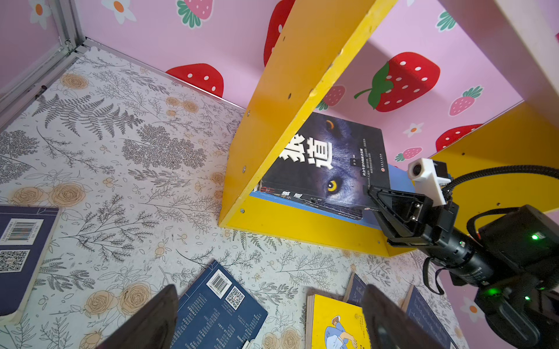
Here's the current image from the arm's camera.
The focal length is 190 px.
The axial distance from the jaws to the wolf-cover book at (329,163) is 23.3 cm.
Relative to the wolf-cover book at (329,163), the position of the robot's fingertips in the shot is lower.
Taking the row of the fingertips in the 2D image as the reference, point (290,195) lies above it.
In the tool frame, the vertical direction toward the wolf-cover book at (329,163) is down.
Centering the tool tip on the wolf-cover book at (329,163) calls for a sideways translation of 9.7 cm to the right.
